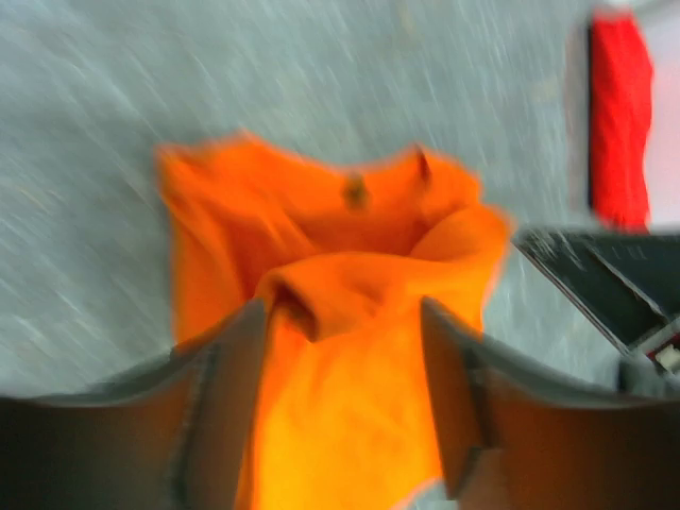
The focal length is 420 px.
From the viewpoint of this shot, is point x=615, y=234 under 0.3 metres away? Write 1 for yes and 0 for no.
1

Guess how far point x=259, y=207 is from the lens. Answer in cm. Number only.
22.4

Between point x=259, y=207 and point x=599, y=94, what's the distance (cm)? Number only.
48.2

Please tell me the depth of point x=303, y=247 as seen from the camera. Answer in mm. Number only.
241

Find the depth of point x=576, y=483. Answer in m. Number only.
0.053

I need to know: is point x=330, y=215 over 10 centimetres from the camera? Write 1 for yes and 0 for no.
1

